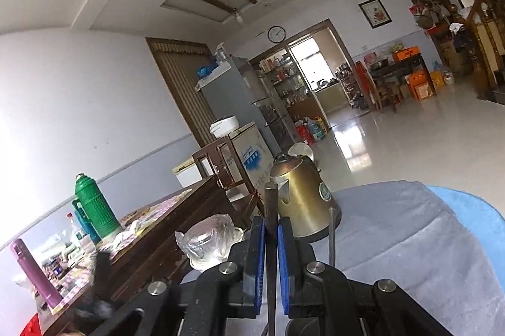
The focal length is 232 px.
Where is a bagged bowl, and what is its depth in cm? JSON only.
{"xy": [209, 244], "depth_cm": 54.1}
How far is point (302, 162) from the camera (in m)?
0.56
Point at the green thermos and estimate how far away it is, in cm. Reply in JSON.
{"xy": [94, 204], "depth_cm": 77.8}
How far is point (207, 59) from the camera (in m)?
3.63
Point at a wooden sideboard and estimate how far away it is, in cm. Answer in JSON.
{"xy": [159, 235], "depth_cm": 68.8}
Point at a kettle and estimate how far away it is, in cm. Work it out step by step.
Position in the image: (300, 197)
Edges: (280, 155), (322, 238)
Apparent size = sqrt((322 - 280)^2 + (238 - 155)^2) = 93 px
Real size: about 23.6 cm
Depth = focal length * real size / apparent size = 232 * 23.6 / 93 = 58.9 cm
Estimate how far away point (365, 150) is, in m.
2.54
